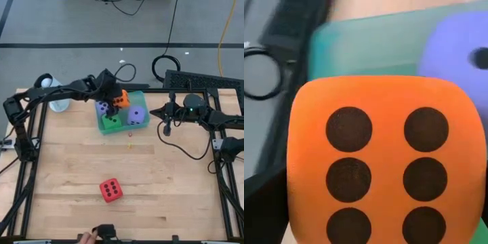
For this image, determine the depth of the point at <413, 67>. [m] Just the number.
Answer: 0.231
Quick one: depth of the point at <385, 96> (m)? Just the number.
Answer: 0.078
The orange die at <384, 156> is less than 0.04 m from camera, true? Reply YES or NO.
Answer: NO
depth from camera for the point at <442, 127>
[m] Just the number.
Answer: 0.078
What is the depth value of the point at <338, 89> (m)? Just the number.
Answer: 0.077
